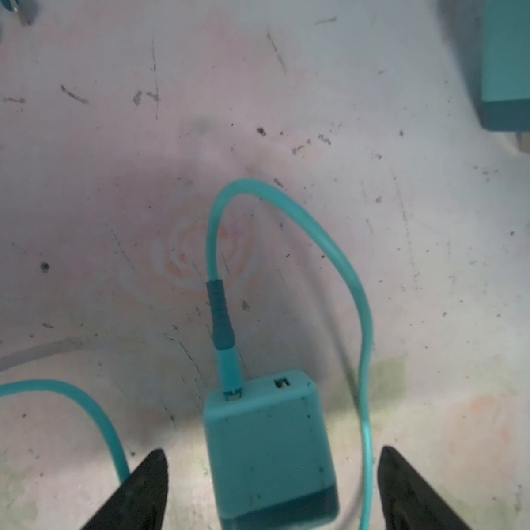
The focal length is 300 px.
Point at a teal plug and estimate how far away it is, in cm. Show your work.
Location: (265, 429)
Edges: (210, 464), (328, 444)
Size in the image = sqrt((328 - 210)^2 + (464 - 444)^2) = 120 px
True size: about 3.9 cm
Depth = focal length * true size / size in the image = 300 * 3.9 / 120 = 9.8 cm
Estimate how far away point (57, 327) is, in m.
0.11
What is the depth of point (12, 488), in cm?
10.9
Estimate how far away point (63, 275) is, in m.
0.11
